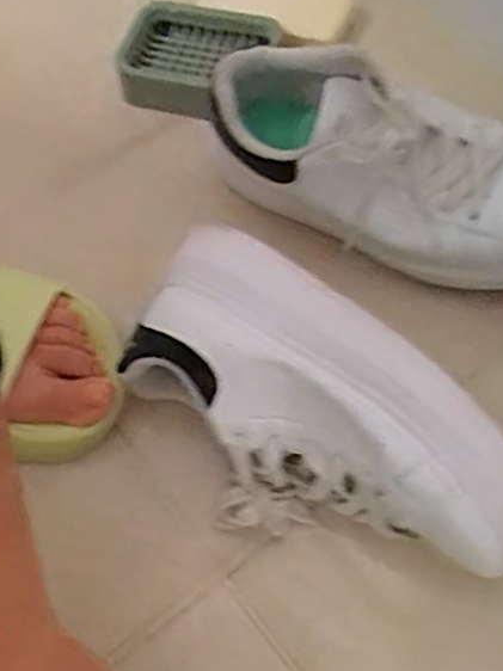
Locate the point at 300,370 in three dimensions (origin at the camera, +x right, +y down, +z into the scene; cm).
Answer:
(2.6, 1.8, 39.2)

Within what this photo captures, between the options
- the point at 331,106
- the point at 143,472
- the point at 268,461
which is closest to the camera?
the point at 268,461

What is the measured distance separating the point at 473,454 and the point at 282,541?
0.432 ft

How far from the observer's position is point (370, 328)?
1.257 feet

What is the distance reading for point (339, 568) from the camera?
16.61 inches

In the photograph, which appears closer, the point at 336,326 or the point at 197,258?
the point at 336,326

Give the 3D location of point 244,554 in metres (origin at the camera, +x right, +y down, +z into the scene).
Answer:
(-0.004, 0.128, 0.434)

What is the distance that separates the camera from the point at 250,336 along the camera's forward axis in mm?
409

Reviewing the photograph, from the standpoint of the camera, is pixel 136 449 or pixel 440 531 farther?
pixel 136 449

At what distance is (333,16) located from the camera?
2.131ft

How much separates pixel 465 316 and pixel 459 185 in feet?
0.298

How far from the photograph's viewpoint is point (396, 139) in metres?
0.439

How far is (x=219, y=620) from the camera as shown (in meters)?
0.425

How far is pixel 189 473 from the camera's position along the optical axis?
45.6 centimetres

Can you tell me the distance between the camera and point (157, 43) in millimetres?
600

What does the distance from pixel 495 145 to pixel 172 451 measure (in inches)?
10.68

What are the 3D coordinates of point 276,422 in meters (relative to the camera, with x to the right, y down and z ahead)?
(0.014, 0.047, 0.408)

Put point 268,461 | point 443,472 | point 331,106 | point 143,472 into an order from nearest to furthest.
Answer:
point 443,472 < point 268,461 < point 143,472 < point 331,106

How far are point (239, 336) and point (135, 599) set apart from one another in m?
0.167

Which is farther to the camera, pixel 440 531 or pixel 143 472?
pixel 143 472

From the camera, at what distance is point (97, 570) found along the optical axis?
44.6 centimetres

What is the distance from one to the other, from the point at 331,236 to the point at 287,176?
71 millimetres

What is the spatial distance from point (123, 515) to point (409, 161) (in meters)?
0.278
